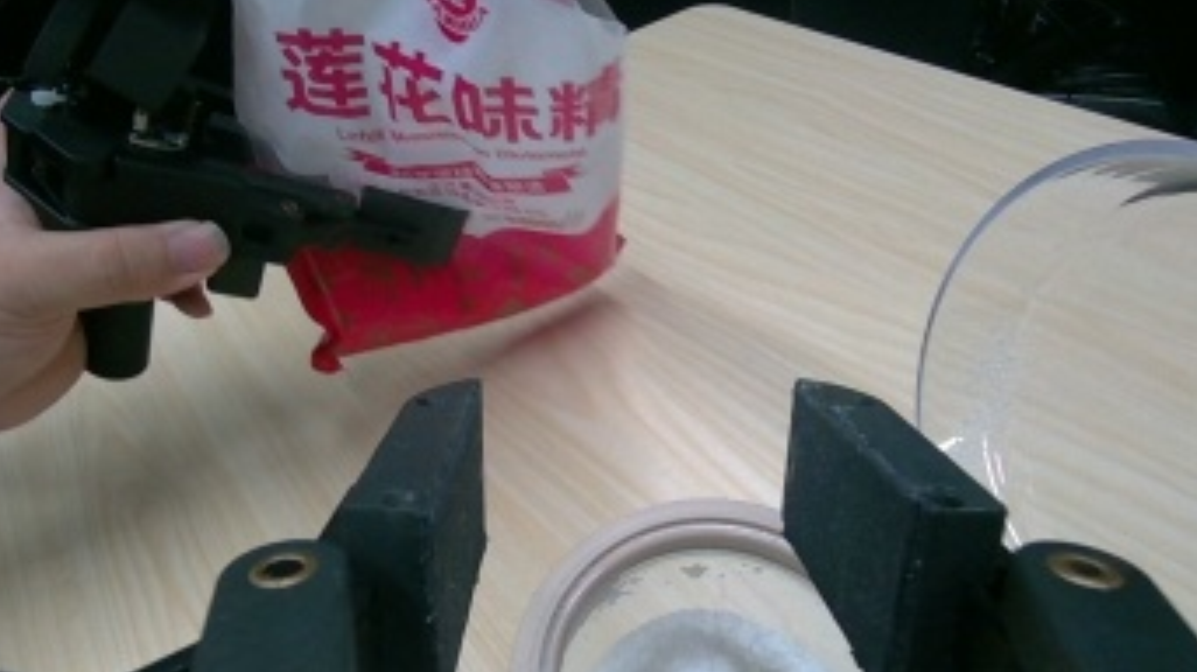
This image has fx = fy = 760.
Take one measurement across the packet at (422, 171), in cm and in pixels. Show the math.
Real size ≈ 12.1 cm
Edges: (278, 171), (617, 171)
Size in the image = 617 − 278 = 339 px
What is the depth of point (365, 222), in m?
0.26
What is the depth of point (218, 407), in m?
0.34
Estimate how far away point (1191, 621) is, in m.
0.23
